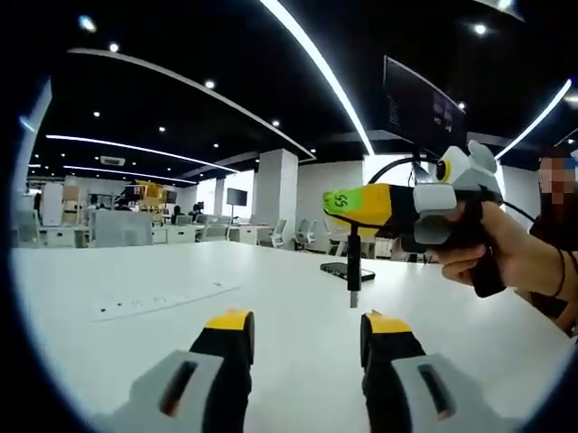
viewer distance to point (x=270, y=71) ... 2.043 m.
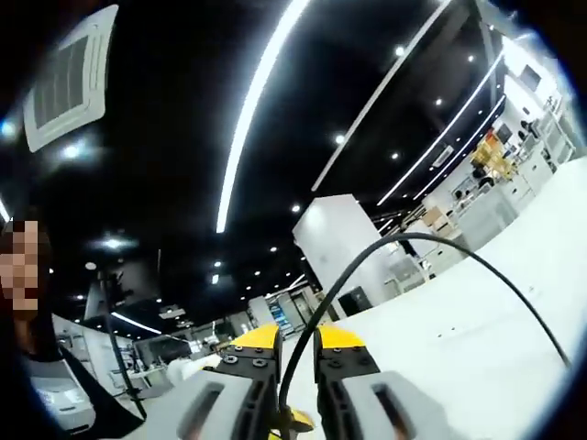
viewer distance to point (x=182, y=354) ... 4.256 m.
